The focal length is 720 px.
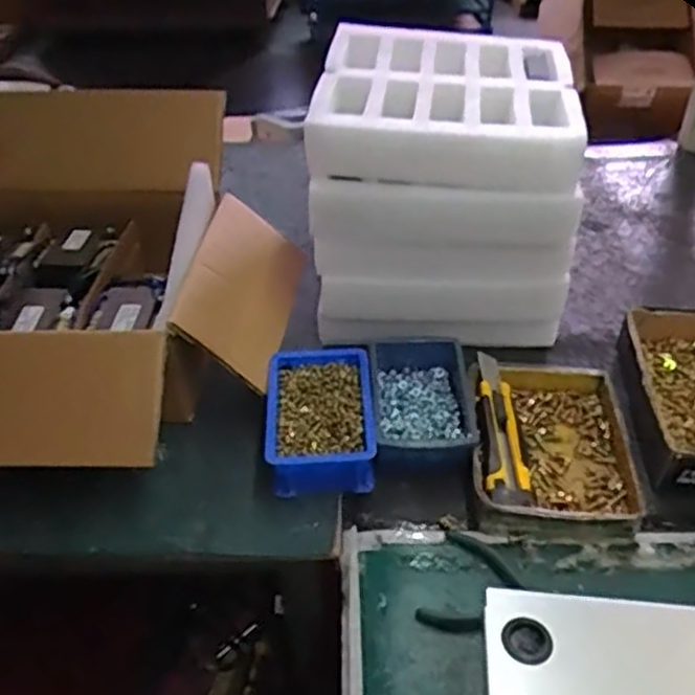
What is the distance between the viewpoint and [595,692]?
41.0cm

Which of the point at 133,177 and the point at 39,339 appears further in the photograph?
the point at 133,177

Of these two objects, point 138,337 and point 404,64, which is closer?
point 138,337

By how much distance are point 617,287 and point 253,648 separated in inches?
27.03

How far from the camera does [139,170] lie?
1.010m

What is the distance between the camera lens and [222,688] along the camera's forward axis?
3.272 feet

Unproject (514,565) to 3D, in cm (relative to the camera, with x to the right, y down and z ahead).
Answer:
(14.0, 18.2, 60.4)

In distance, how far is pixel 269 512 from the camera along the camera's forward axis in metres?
0.652

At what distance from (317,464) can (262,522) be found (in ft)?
0.243

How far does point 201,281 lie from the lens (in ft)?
2.399

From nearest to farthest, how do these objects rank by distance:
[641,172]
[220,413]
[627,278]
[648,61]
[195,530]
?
[195,530]
[220,413]
[627,278]
[641,172]
[648,61]

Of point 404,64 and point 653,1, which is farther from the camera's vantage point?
point 653,1

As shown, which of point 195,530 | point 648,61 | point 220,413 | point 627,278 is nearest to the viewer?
point 195,530

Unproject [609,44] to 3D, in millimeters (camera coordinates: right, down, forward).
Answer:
(749, -866, 2063)

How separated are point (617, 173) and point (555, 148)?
51.6 cm

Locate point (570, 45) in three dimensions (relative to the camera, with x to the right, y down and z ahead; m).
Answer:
(0.589, -0.796, 1.903)

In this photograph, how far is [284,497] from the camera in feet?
2.170

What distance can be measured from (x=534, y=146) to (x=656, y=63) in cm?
146.0

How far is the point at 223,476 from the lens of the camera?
68.2 centimetres

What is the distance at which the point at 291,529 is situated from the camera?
2.103 feet

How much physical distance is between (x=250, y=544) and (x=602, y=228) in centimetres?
66.7

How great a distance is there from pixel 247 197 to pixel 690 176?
0.682 meters

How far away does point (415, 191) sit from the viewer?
69.7 centimetres
